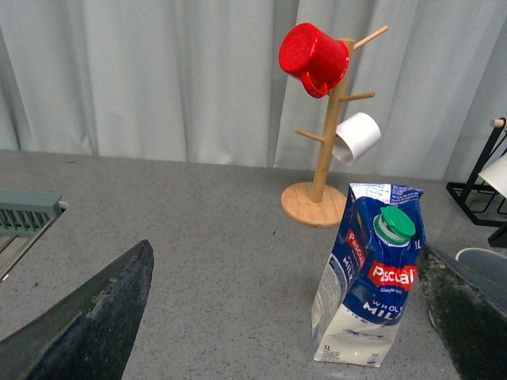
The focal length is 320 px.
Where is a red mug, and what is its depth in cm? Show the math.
Pixel: (315, 58)
Edges: (288, 33), (339, 80)
Size in pixels = sqrt((339 - 288)^2 + (80 - 33)^2) = 69 px
Real size: about 9.3 cm
Distance = focal length * real size / size in pixels = 320 * 9.3 / 69 = 43.1 cm
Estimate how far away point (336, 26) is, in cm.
56.9
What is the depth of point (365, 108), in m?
0.63
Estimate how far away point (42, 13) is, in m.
0.58
